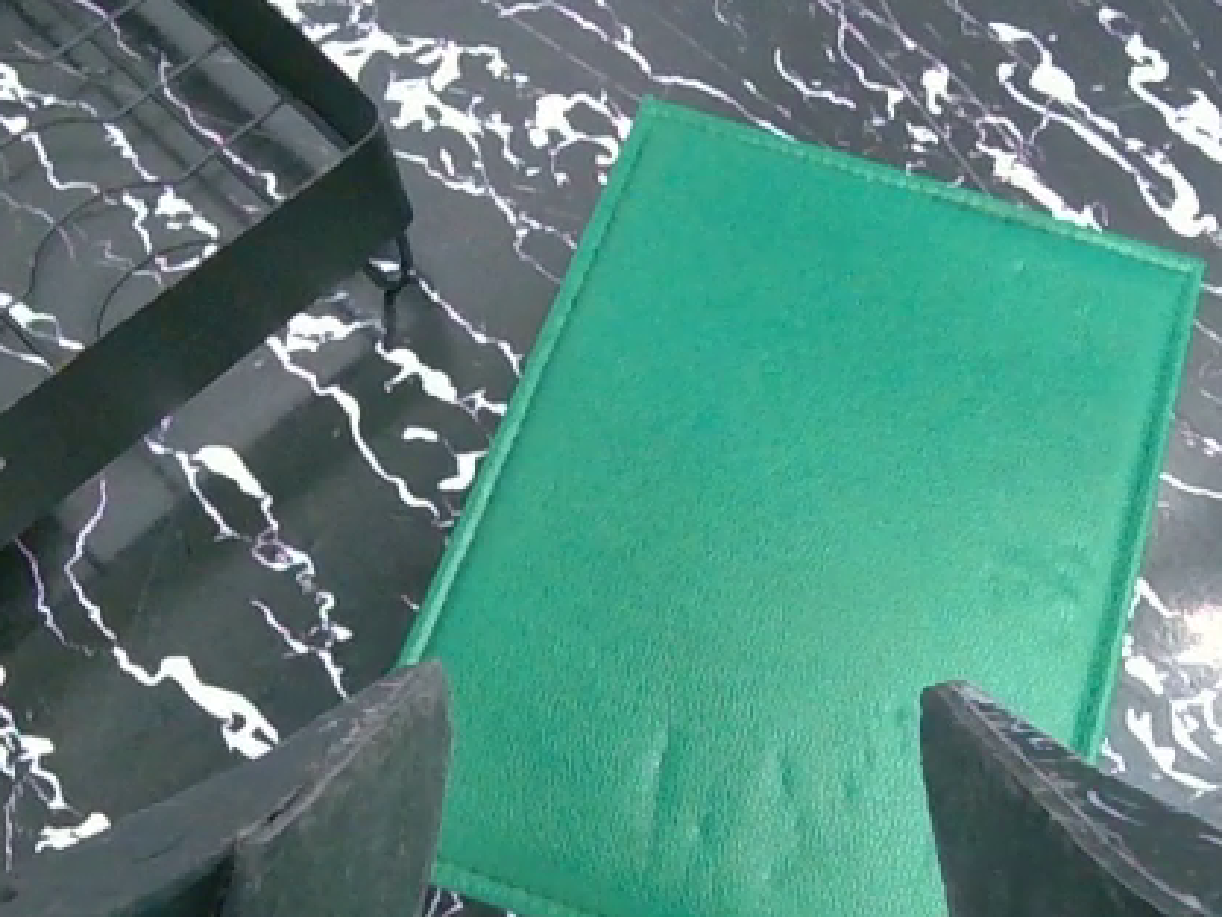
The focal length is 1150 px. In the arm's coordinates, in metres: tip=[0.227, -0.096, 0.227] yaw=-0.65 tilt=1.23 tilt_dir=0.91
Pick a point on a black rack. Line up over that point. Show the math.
Black rack: pixel (89, 376)
Spot straight below the gripper: (669, 836)
Gap right in the picture: about -0.167 m
Gap up in the picture: about 0.127 m
Picture right, in the arm's axes = (cos(yaw), sin(yaw)) = (cos(-0.65), sin(-0.65)) = (0.796, -0.605)
Picture up, in the arm's axes = (-sin(yaw), cos(yaw)) = (0.605, 0.796)
Move = gap right * picture right + gap up * picture up = -0.167 * (0.796, -0.605) + 0.127 * (0.605, 0.796) = (-0.056, 0.202) m
Target = tip + move = (0.227, -0.096) + (-0.056, 0.202) = (0.171, 0.106) m
Distance to move = sqrt((-0.056)^2 + 0.202^2) = 0.210 m
Already lined up (within 0.02 m)? 0.210 >= 0.02, so no
